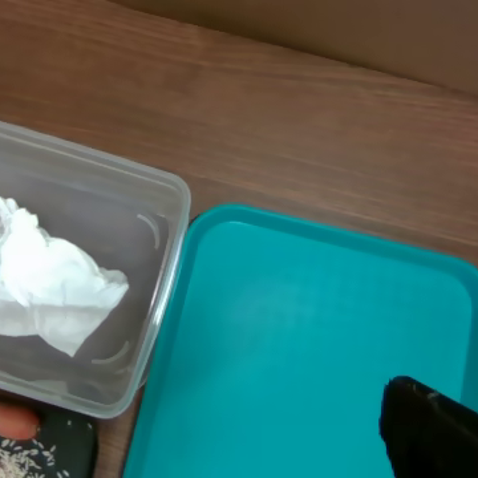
if the hand moves 40 cm straight ahead, does it still fall short of the white napkin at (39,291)
=> no
The teal tray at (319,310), left of the hand or right of it?
=> right
What is the forward (approach-axis) distance from the jaw tips to the teal tray? No need to be exact.
=> about 27 cm
Identify whether the white napkin is left or right of the gripper in the image.
=> left
